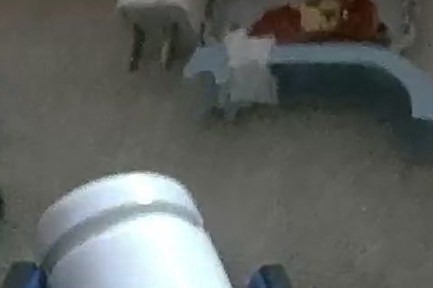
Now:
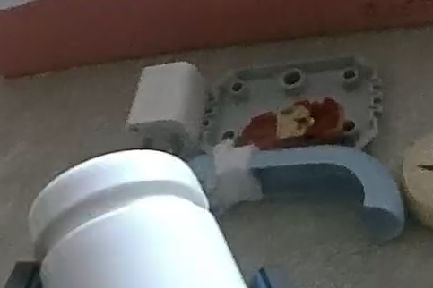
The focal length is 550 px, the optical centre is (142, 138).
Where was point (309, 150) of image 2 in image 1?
[340, 48]
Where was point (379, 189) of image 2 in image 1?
[426, 98]
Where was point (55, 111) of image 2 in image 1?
out of view
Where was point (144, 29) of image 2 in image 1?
out of view
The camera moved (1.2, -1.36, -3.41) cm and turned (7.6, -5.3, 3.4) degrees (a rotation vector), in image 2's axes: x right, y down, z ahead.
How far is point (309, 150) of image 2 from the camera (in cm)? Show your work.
Match in image 1: (340, 48)
Lens distortion: too large to triangulate
Depth by eye ≈ 17.1 cm
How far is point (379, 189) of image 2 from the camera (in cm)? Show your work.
Match in image 1: (426, 98)
Lens distortion: too large to triangulate
Depth by eye ≈ 15.0 cm
